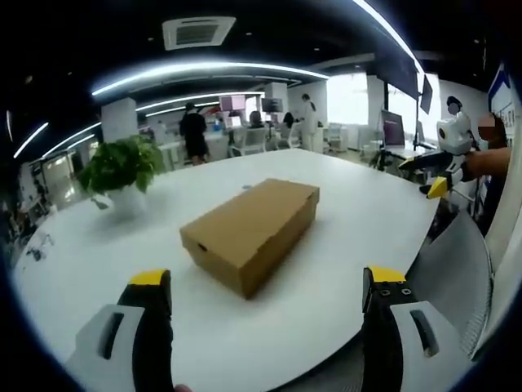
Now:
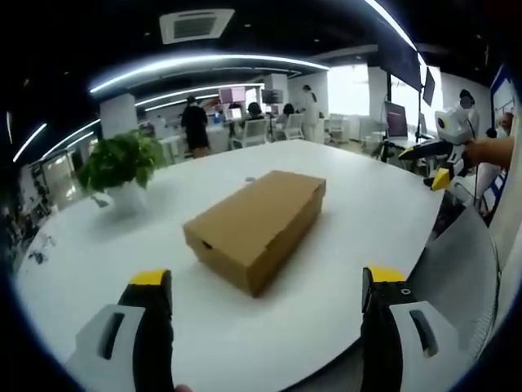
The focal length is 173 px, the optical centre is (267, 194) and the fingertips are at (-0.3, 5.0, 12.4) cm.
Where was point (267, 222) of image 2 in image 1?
[260, 227]
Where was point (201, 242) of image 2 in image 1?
[197, 244]
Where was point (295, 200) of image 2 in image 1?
[288, 207]
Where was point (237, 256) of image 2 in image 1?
[231, 258]
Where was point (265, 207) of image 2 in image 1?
[259, 213]
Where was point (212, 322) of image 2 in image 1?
[207, 322]
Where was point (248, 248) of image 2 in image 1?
[241, 250]
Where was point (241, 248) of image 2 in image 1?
[235, 251]
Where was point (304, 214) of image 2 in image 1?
[297, 220]
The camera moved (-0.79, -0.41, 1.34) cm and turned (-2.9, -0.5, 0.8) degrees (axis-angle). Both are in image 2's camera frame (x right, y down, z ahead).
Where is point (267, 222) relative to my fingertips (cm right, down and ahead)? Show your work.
Same point in image 1: (260, 227)
Lens distortion: small
With the camera's turn undone = (260, 227) rotated by (2.9, 0.5, -0.8) degrees = (262, 218)
Shift in x = 262 - 267 = -5 px, too small to triangulate
Estimated depth ≈ 27.3 cm
Right of the camera = (x - centre x) * depth / focal length = (267 - 267) * 27.3 / 173 = 0.0 cm
Down from the camera = (y - centre y) * depth / focal length = (222 - 194) * 27.3 / 173 = 4.4 cm
From the fingertips = (right, down, depth) - fingertips = (0.0, 4.4, 27.3) - (-0.3, 5.0, 12.4) = (0.3, -0.6, 14.9) cm
Between the fingers? no
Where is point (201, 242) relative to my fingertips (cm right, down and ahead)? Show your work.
Same point in image 1: (197, 244)
Lens distortion: small
With the camera's turn undone = (197, 244) rotated by (2.9, 0.5, -0.8) degrees = (200, 235)
Shift in y = 235 - 242 = -7 px, too small to triangulate
Estimated depth ≈ 25.0 cm
Right of the camera ≈ -10.4 cm
Down from the camera ≈ 7.5 cm
From the fingertips = (right, down, depth) - fingertips = (-10.4, 7.5, 25.0) - (-0.3, 5.0, 12.4) = (-10.1, 2.5, 12.6) cm
Between the fingers? no
